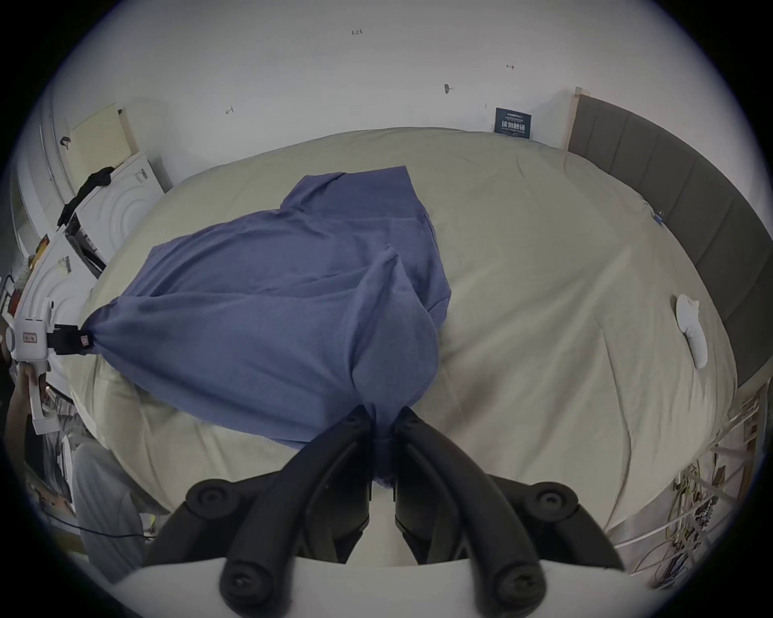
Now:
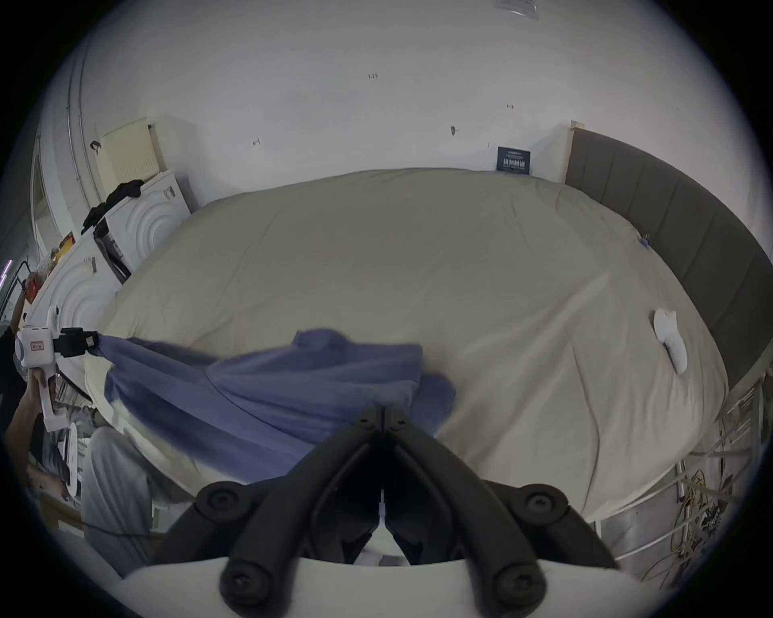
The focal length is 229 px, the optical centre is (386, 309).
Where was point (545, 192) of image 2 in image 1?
[551, 156]
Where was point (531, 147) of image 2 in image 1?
[532, 111]
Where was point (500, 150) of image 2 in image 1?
[499, 111]
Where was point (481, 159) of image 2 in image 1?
[477, 120]
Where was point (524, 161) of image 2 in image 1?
[525, 124]
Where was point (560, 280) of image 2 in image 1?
[582, 253]
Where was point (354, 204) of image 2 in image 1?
[333, 164]
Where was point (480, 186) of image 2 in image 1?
[479, 146]
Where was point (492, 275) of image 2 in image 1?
[505, 243]
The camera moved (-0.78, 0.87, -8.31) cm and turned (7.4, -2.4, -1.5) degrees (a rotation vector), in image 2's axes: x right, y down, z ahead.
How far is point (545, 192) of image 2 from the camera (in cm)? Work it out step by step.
Same point in image 1: (551, 156)
Lens distortion: too large to triangulate
Depth ≈ 63.3 cm
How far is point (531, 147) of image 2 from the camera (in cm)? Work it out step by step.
Same point in image 1: (532, 111)
Lens distortion: too large to triangulate
Depth ≈ 77.9 cm
